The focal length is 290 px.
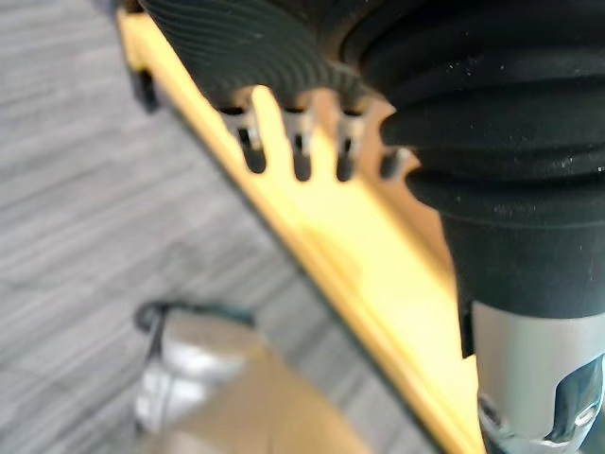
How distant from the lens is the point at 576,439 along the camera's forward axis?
7.6cm

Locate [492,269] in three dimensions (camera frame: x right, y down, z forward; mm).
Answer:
(41, 8, 66)

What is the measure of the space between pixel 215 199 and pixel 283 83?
52.9 cm

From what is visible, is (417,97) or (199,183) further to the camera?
(199,183)

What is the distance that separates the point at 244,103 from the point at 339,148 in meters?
0.06

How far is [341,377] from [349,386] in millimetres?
22

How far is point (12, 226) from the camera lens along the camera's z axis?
1.496 feet

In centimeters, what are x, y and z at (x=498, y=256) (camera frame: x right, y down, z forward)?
(4.1, 0.5, 6.3)

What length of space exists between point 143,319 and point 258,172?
0.43 meters

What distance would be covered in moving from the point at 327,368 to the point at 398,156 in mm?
499

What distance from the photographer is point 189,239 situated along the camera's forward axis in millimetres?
542

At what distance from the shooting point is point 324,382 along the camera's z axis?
53.2cm

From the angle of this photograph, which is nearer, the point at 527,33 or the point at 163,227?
the point at 527,33

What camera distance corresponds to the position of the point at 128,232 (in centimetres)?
51.2

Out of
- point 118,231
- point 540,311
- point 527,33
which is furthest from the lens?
point 118,231

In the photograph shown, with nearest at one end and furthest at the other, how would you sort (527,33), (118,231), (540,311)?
1. (527,33)
2. (540,311)
3. (118,231)

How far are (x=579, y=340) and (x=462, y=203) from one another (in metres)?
0.04

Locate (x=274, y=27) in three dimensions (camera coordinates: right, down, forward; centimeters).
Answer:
(-0.9, -5.1, 7.0)

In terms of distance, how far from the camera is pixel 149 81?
57.8cm

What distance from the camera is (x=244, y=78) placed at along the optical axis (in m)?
0.09

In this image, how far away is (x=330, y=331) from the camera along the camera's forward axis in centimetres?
57.2

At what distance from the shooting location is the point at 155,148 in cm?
58.4

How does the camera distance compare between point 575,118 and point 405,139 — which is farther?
point 405,139
